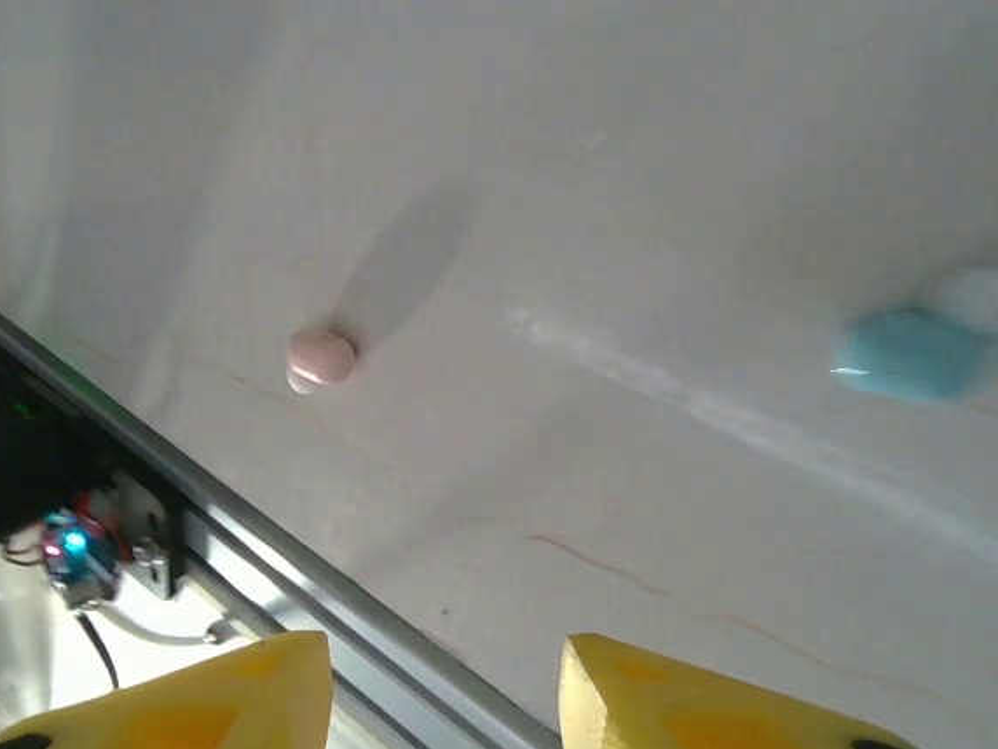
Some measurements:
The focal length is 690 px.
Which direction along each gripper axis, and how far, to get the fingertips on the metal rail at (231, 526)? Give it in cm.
9.0 centimetres left, then 9.9 centimetres down, then 17.0 centimetres forward
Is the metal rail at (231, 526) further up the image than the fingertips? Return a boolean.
true
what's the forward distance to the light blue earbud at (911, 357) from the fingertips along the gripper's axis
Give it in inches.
~1.5 inches
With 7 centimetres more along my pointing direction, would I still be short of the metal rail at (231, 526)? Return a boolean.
true
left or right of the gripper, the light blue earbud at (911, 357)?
right
